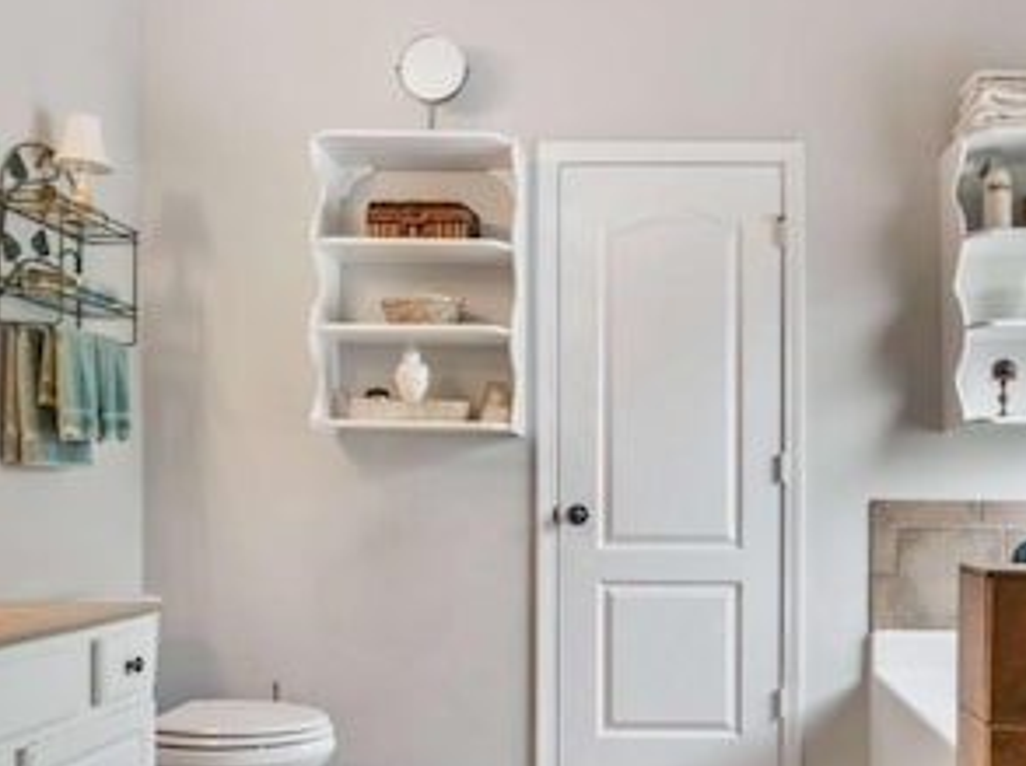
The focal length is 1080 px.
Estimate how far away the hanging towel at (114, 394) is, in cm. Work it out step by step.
Opposite edges: (112, 338), (115, 441)
Actual size ≈ 28.6 cm
Apparent size = sqrt((115 - 112)^2 + (441 - 338)^2) = 103 px
Distance from the camera = focal length * actual size / apparent size = 1080 * 28.6 / 103 = 299.9 cm
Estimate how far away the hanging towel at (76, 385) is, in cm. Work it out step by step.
Opposite edges: (72, 325), (78, 442)
Actual size ≈ 30.2 cm
Apparent size = sqrt((78 - 72)^2 + (442 - 325)^2) = 117 px
Distance from the camera = focal length * actual size / apparent size = 1080 * 30.2 / 117 = 278.8 cm
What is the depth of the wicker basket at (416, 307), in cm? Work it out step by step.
Opposite edges: (379, 309), (463, 309)
Actual size ≈ 24.6 cm
Apparent size = 463 - 379 = 84 px
Distance from the camera = focal length * actual size / apparent size = 1080 * 24.6 / 84 = 316.3 cm
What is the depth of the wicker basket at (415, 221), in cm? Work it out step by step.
Opposite edges: (362, 218), (481, 221)
Actual size ≈ 34.6 cm
Apparent size = sqrt((481 - 362)^2 + (221 - 218)^2) = 119 px
Distance from the camera = focal length * actual size / apparent size = 1080 * 34.6 / 119 = 314.0 cm
